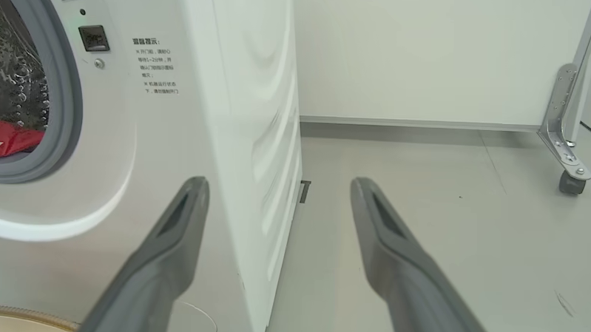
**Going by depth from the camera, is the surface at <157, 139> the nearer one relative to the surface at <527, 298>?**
yes

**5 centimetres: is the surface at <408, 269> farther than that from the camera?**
yes

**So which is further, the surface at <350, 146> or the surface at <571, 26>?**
the surface at <350, 146>

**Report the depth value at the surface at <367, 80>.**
89.6 centimetres

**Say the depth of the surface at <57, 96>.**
31.6 centimetres

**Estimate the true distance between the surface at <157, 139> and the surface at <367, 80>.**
67.8 centimetres

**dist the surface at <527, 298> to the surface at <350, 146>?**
53.5 centimetres

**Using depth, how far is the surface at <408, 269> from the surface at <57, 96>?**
35.0 centimetres

